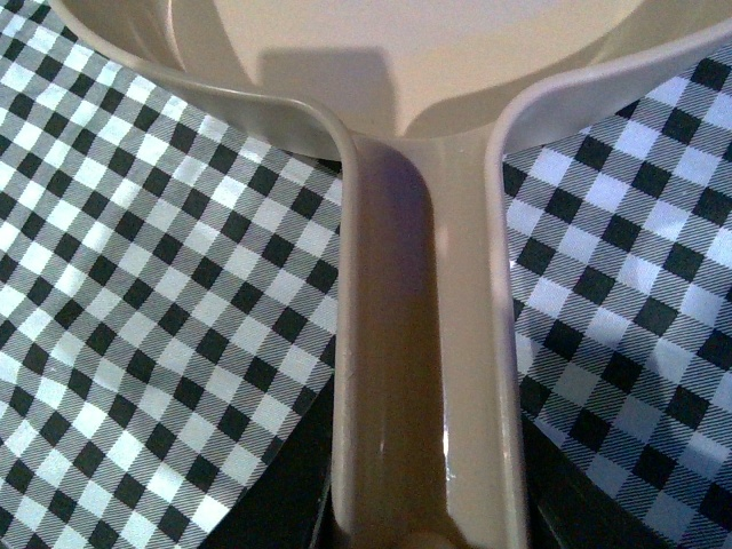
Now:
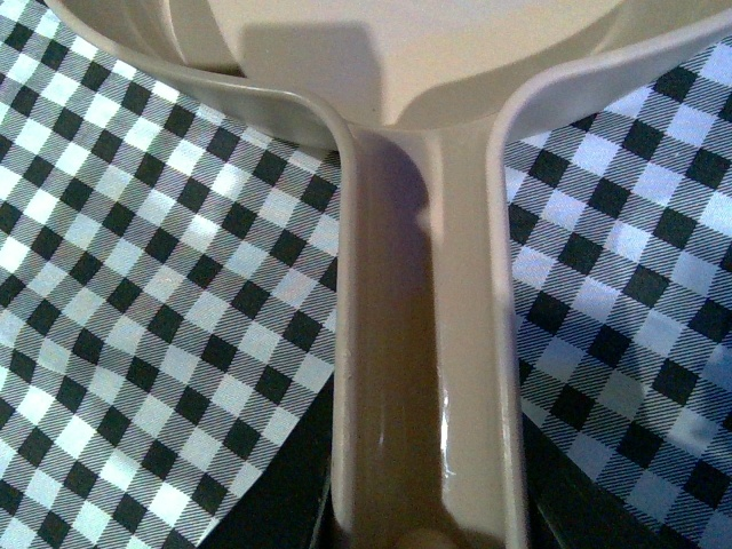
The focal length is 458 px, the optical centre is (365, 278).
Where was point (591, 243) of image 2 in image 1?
[605, 275]
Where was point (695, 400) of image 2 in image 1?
[707, 425]
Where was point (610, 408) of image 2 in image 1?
[625, 432]
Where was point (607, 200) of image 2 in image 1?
[620, 236]
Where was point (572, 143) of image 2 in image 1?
[587, 183]
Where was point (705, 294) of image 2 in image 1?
[712, 325]
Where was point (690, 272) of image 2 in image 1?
[698, 303]
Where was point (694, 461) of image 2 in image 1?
[707, 484]
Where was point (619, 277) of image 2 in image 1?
[632, 307]
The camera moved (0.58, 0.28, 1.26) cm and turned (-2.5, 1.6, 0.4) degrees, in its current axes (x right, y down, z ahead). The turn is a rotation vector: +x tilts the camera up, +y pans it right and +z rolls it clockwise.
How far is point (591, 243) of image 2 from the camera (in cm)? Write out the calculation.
In image 1: (605, 275)
Lens distortion: small
Corrected for the turn = (605, 275) rotated by (2.5, -1.6, -0.4) degrees = (589, 254)
Shift in y = 254 - 243 = 11 px
Pixels from centre = 254 - 278 = -24 px
Depth = (focal length · move down - pixels from centre · move ahead) / shift = (458 · 0.28 - (-24) · 1.26) / 11 = (128.24 - (-30.24)) / 11 = 158.48 / 11 = 14.4 cm
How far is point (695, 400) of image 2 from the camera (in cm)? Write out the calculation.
In image 1: (707, 425)
Lens distortion: small
Corrected for the turn = (707, 425) rotated by (2.5, -1.6, -0.4) degrees = (684, 398)
Shift in x = 684 - 695 = -11 px
Pixels from centre = 684 - 365 = 319 px
Depth = (focal length · move right - pixels from centre · move ahead) / shift = (458 · 0.58 - 319 · 1.26) / (-11) = (265.64 - 401.94) / (-11) = -136.3 / (-11) = 12.4 cm
